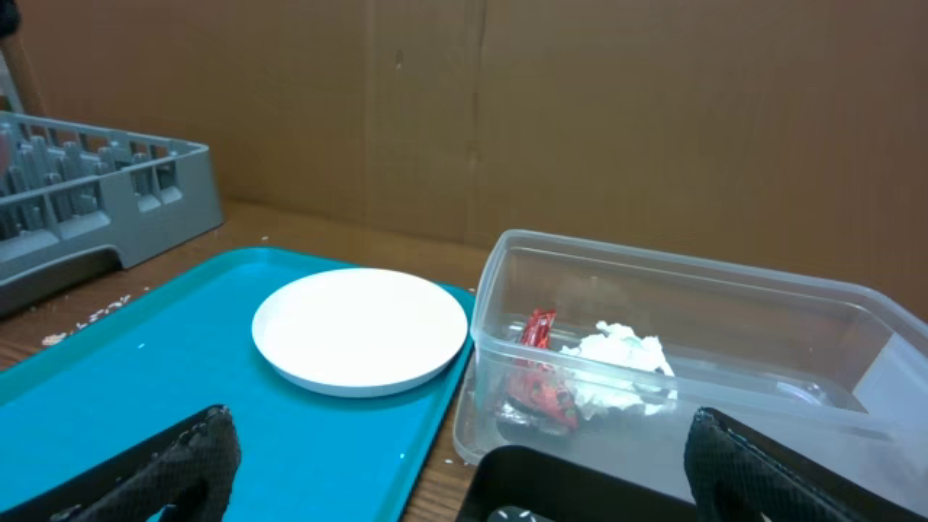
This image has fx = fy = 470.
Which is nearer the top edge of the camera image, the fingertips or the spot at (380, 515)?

the fingertips

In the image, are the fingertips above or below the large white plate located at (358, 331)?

below

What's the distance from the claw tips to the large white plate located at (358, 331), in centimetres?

34.8 centimetres

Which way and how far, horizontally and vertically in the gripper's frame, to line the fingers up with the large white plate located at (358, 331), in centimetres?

left by 9.4 centimetres, down by 16.7 centimetres

